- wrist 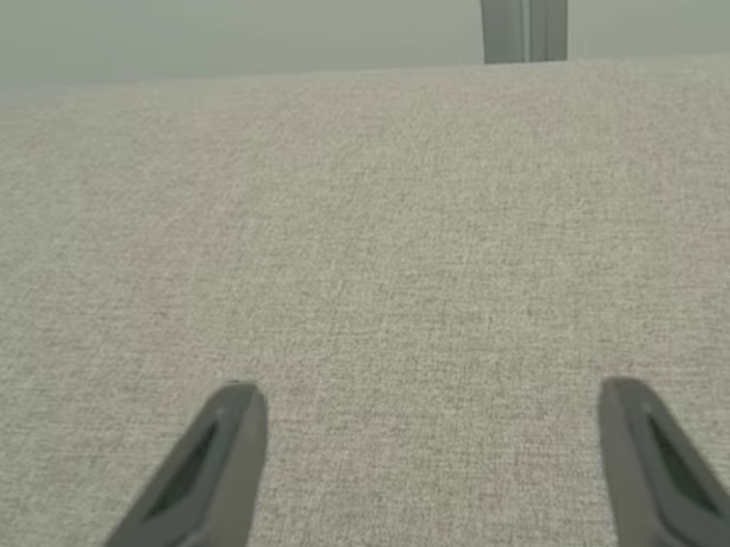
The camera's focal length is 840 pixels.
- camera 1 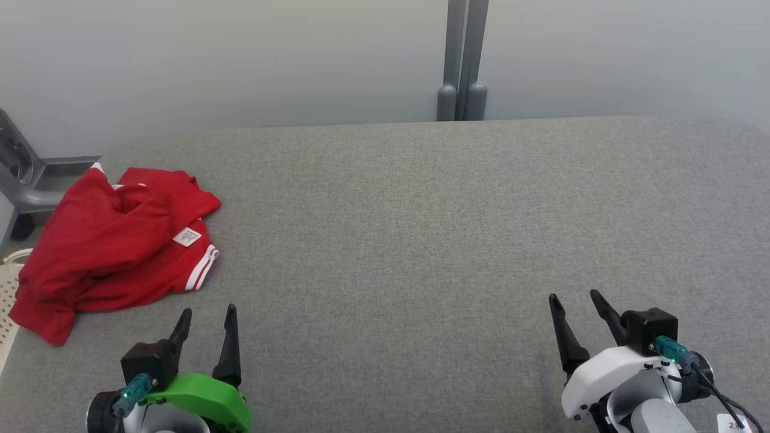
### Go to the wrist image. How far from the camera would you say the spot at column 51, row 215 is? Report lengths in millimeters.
360 millimeters.

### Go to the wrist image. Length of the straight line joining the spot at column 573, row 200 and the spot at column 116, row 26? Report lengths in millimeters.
625 millimeters.

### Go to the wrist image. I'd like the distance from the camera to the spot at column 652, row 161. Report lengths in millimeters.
330 millimeters.

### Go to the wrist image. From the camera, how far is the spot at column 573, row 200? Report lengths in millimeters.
313 millimeters.

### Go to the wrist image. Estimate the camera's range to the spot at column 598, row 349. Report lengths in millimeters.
246 millimeters.

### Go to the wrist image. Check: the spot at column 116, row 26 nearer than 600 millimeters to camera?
No.

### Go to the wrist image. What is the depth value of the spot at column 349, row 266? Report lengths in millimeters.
298 millimeters.

